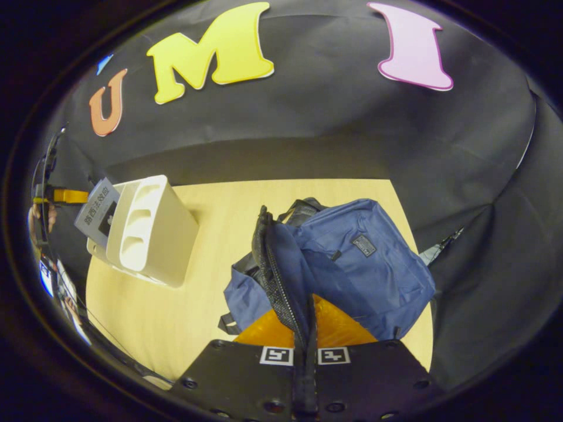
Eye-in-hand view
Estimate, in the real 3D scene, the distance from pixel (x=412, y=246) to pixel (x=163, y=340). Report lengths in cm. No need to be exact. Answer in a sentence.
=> The segment joining pixel (x=412, y=246) and pixel (x=163, y=340) has a length of 70 cm.
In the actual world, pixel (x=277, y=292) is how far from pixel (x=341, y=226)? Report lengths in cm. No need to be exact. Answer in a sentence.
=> The 3D distance between pixel (x=277, y=292) and pixel (x=341, y=226) comes to 30 cm.
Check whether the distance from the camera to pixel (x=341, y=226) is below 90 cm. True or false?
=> true
